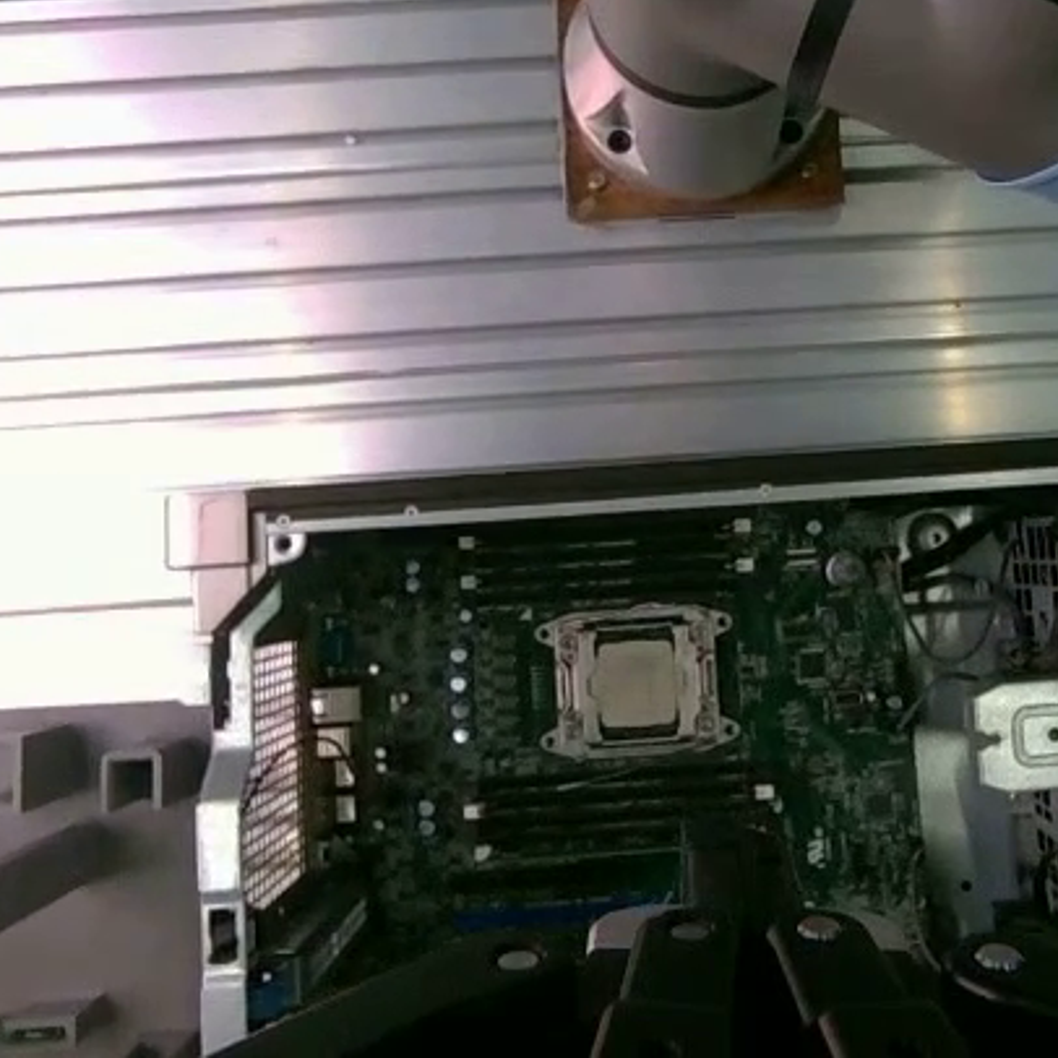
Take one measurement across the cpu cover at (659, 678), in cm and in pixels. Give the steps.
True size ~ 8.1 cm
Edge pixels: (559, 686), (715, 675)
Size in pixels = sqrt((715 - 559)**2 + (686 - 675)**2) = 156 px
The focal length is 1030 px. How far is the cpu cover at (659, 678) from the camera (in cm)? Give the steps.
Distance from the camera = focal length * true size / size in pixels = 1030 * 8.1 / 156 = 53.5 cm
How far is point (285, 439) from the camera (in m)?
0.58
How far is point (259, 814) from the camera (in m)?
0.43
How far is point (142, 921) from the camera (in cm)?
53.1
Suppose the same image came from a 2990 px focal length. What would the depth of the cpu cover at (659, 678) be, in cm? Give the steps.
Distance from the camera = focal length * true size / size in pixels = 2990 * 8.1 / 156 = 155.2 cm
